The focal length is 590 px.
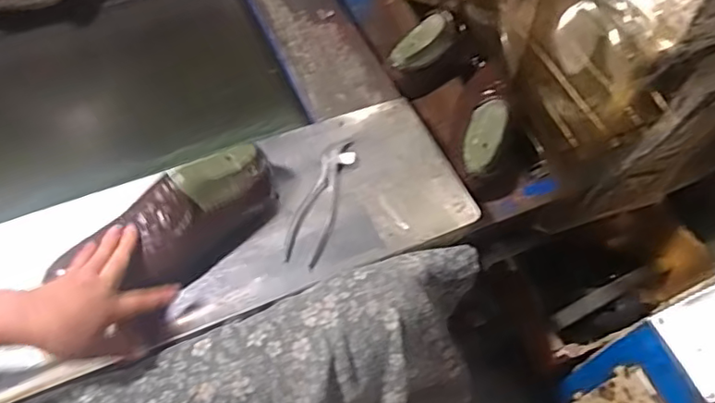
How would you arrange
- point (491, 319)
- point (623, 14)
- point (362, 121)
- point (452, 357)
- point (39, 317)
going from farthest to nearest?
point (491, 319), point (362, 121), point (452, 357), point (623, 14), point (39, 317)

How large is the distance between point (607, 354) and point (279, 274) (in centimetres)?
56.4

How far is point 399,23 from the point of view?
104.0 centimetres

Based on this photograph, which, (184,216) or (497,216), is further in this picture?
(497,216)

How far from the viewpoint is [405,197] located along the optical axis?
767 millimetres

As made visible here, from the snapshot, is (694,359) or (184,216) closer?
(184,216)

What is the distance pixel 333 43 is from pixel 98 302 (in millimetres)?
533

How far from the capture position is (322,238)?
728 mm

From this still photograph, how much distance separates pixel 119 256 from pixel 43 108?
1.355ft

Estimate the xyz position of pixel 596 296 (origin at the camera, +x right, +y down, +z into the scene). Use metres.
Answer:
(0.471, 0.187, 1.162)

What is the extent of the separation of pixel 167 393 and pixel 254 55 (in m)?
0.535

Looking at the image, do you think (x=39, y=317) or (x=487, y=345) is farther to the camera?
(x=487, y=345)

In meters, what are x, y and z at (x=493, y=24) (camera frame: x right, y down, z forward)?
(0.206, -0.268, 0.892)

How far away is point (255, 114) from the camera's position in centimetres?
85.5

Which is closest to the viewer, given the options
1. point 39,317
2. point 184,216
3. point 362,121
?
point 39,317

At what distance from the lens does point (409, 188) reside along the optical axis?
0.774m

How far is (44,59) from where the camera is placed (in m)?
0.927

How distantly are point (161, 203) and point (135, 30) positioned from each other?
0.423 meters

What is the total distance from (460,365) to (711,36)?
47.5cm

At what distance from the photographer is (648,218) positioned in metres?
1.328

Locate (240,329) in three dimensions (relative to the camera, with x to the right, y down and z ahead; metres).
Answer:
(-0.125, 0.136, 0.628)

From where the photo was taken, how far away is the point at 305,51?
2.964 ft

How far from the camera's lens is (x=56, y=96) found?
0.913 meters
